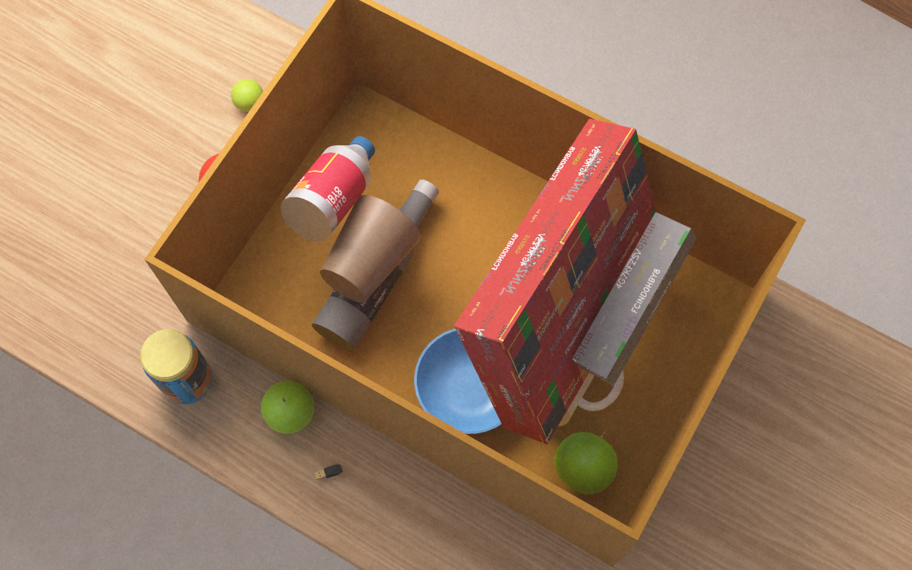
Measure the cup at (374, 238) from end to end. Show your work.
True size: about 12.0 cm
Edges: (334, 289), (397, 209)
Apparent size = sqrt((397 - 334)^2 + (289 - 209)^2) = 102 px
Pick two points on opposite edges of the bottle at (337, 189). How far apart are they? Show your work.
True size: about 6.4 cm
Edges: (310, 168), (354, 203)
Apparent size = sqrt((354 - 310)^2 + (203 - 168)^2) = 56 px
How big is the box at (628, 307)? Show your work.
True size: about 18.9 cm
Edges: (592, 373), (677, 222)
Apparent size = sqrt((677 - 592)^2 + (373 - 222)^2) = 173 px
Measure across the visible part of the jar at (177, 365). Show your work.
True size: about 6.2 cm
Edges: (156, 385), (197, 348)
Apparent size = sqrt((197 - 156)^2 + (385 - 348)^2) = 55 px
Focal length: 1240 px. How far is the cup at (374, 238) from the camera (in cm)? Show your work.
Distance from the camera = focal length * true size / apparent size = 1240 * 12.0 / 102 = 145.9 cm
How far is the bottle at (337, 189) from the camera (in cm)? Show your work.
Distance from the camera = focal length * true size / apparent size = 1240 * 6.4 / 56 = 141.7 cm
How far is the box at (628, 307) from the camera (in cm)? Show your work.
Distance from the camera = focal length * true size / apparent size = 1240 * 18.9 / 173 = 135.5 cm
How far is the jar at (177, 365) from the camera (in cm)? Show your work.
Distance from the camera = focal length * true size / apparent size = 1240 * 6.2 / 55 = 139.8 cm
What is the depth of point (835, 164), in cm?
241.1
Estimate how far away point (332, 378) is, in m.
1.357
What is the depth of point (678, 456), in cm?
126.3
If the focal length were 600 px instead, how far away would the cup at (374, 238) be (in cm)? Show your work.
Distance from the camera = focal length * true size / apparent size = 600 * 12.0 / 102 = 70.6 cm
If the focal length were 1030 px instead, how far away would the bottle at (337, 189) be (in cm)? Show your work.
Distance from the camera = focal length * true size / apparent size = 1030 * 6.4 / 56 = 117.7 cm
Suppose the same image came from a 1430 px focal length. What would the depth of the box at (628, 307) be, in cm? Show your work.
Distance from the camera = focal length * true size / apparent size = 1430 * 18.9 / 173 = 156.2 cm
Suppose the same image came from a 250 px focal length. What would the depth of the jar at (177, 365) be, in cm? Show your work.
Distance from the camera = focal length * true size / apparent size = 250 * 6.2 / 55 = 28.2 cm
